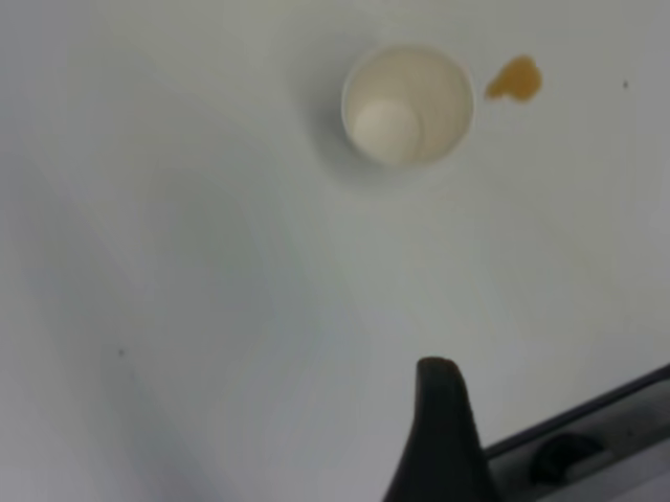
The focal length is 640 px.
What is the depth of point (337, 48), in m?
0.549
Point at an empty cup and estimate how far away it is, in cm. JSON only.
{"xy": [405, 106], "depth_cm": 55.0}
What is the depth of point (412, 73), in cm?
54.8
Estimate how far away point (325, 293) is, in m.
0.549
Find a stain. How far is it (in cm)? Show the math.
Pixel: (515, 80)
Endpoints: (500, 71), (532, 98)
Size in pixels = √((532 - 500)² + (98 - 71)²) = 42 px
Real size ≈ 3.6 cm
Depth = focal length · real size / size in pixels = 640 · 3.6 / 42 = 54.9 cm
